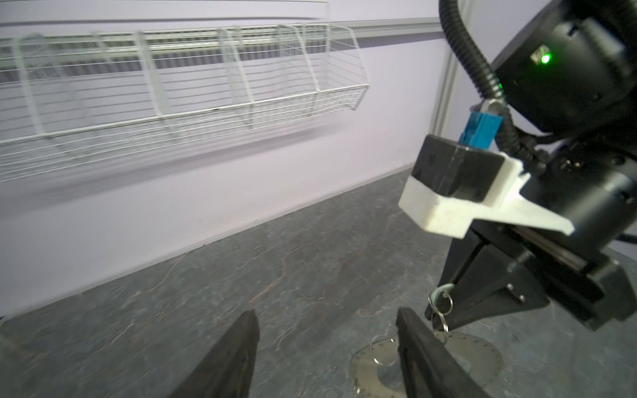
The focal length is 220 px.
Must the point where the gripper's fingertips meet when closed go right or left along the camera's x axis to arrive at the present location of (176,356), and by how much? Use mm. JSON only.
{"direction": "left", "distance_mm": 225}

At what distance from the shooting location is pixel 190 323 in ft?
1.261

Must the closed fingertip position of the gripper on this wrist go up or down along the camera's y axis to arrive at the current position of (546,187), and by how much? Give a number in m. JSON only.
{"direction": "up", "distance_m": 0.056}

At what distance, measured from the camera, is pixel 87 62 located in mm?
326

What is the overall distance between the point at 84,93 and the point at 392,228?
62.0cm

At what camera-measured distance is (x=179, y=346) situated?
1.167 ft

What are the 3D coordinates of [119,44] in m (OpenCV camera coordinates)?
(-0.301, -0.209, 0.329)

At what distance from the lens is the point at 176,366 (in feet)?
1.095

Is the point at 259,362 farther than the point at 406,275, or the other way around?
the point at 406,275

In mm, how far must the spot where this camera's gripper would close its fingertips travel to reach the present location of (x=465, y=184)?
94

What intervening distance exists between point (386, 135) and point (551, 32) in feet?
1.987

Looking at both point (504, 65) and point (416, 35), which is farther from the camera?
point (416, 35)

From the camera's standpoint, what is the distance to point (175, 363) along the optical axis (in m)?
0.338

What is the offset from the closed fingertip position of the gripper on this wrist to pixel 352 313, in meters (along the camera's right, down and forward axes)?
(0.052, 0.139, 0.291)

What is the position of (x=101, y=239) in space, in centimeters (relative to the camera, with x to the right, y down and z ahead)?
(-44.7, 8.3, 45.0)

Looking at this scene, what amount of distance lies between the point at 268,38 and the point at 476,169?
0.437 meters

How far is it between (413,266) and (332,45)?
0.469 m

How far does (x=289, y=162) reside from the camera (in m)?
0.590

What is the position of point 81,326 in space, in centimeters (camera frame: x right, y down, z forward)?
(-42.1, 21.3, 38.9)

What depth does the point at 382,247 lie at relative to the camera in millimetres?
499

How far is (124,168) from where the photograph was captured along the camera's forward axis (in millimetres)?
423

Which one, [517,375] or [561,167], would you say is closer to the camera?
[561,167]

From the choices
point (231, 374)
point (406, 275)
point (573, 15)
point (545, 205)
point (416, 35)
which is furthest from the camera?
point (416, 35)

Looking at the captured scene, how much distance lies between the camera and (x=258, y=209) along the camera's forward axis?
1.974ft

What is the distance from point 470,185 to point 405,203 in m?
0.036

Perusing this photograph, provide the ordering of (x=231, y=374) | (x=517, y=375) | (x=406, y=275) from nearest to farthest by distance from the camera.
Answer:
(x=231, y=374)
(x=517, y=375)
(x=406, y=275)
